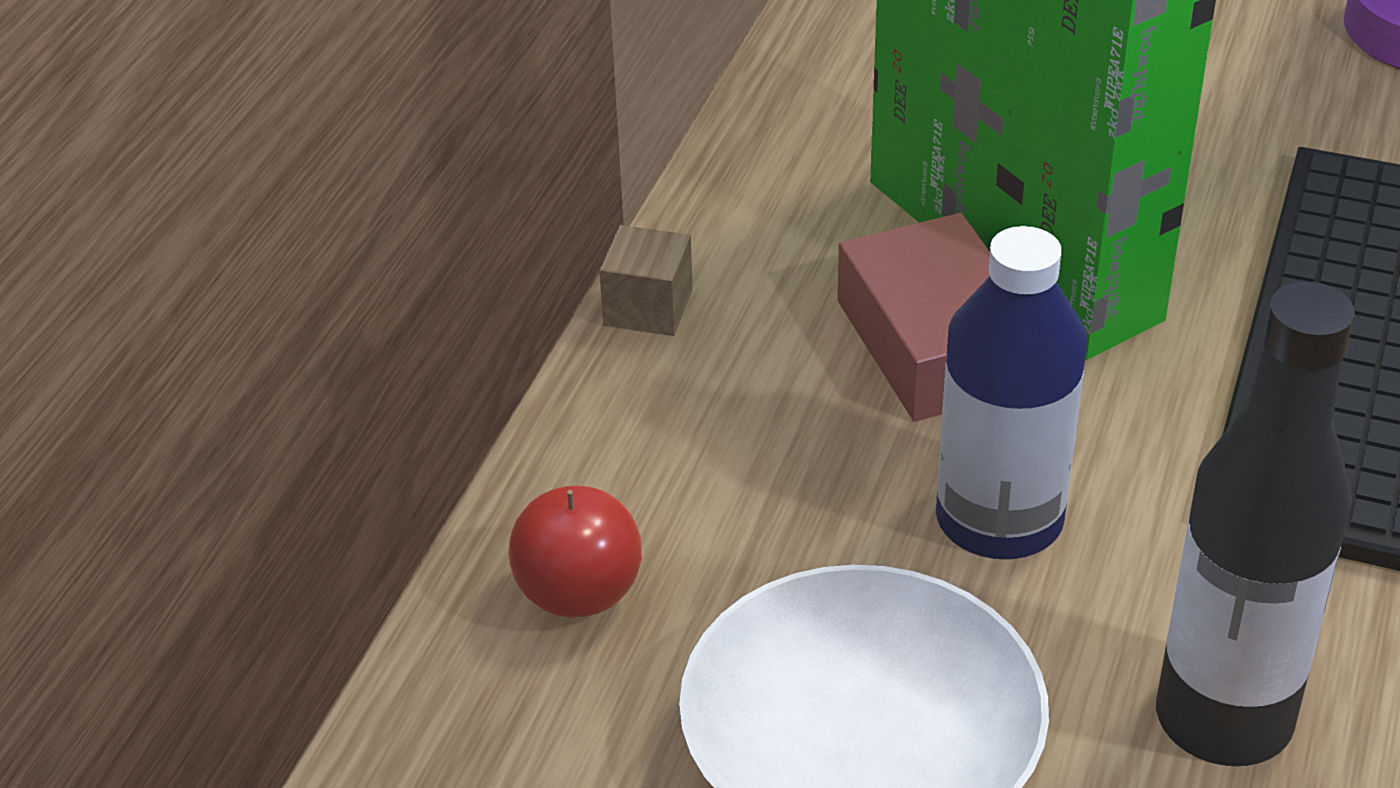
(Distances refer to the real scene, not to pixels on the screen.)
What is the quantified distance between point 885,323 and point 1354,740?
30.6 centimetres

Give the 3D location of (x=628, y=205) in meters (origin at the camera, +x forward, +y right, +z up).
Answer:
(2.306, -0.075, 0.197)

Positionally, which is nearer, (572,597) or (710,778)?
(710,778)

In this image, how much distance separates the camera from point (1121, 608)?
1.007m

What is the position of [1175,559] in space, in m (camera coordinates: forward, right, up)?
(1.028, 0.222, -0.077)

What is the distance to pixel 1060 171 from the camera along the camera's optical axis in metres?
1.084

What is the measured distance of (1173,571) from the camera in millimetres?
1023

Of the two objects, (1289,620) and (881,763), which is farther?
(881,763)

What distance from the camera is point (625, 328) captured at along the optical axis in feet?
3.796

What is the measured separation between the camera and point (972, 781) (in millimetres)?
926

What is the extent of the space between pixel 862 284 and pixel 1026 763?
304mm

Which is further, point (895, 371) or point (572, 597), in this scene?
point (895, 371)

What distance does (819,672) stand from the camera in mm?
978

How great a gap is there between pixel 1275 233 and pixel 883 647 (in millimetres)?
364

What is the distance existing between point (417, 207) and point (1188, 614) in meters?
0.654

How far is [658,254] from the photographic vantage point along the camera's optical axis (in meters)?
1.142

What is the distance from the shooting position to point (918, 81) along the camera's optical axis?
1.160 meters
